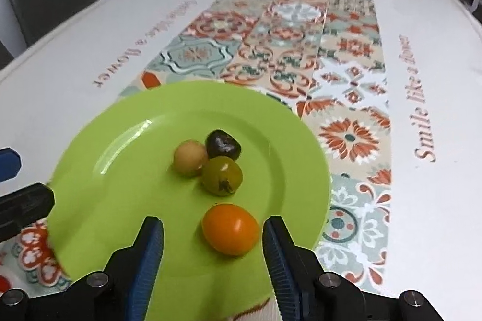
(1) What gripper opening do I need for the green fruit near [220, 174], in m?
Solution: 0.029 m
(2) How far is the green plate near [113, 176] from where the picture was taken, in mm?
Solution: 239 mm
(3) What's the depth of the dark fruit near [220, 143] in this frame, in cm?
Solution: 22.4 cm
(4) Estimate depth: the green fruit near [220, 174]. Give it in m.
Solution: 0.205 m
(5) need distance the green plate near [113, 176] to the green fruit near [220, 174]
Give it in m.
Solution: 0.096 m
